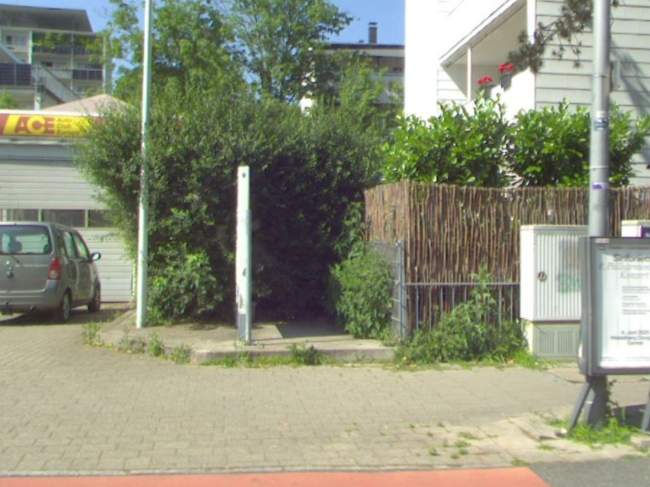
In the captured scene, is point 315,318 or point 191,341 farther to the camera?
point 315,318

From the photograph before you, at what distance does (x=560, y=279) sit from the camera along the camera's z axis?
7.96 metres

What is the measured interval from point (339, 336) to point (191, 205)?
9.19ft

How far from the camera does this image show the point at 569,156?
8.77 metres

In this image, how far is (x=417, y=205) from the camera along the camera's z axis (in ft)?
26.7

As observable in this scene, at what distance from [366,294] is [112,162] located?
3.91m

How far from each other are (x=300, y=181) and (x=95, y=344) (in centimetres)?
332

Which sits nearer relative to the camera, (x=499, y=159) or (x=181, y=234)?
(x=499, y=159)

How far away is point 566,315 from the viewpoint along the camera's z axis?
7.98 m

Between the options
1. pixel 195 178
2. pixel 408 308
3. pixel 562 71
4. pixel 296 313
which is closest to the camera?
pixel 408 308

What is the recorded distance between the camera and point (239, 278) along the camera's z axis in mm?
9929

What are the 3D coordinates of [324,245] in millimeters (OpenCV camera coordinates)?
(-10, 19, 10319)

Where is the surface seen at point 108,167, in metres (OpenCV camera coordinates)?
(-2.86, -0.96, 10.05)

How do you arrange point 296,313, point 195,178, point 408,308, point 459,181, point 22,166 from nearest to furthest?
1. point 408,308
2. point 459,181
3. point 195,178
4. point 296,313
5. point 22,166

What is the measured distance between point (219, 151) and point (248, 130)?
518 millimetres

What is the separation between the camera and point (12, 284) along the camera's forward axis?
1209 centimetres

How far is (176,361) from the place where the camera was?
7882 millimetres

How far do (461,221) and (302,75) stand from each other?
38.2 m

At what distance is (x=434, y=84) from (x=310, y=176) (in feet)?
40.3

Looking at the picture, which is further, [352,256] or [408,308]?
[352,256]

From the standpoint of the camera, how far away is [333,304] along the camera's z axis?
10050 mm

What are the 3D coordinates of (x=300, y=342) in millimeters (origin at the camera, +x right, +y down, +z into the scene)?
(-263, 1063, 8529)

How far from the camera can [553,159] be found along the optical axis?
29.7ft
